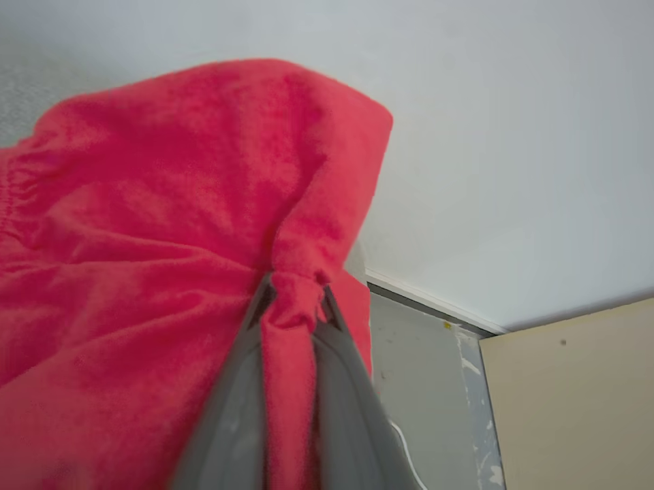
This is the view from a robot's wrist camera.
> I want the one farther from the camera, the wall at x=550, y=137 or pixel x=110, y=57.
wall at x=550, y=137
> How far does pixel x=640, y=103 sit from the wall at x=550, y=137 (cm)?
8.8
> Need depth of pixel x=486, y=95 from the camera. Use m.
0.373
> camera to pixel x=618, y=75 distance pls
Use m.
0.351
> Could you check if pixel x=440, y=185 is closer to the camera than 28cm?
No
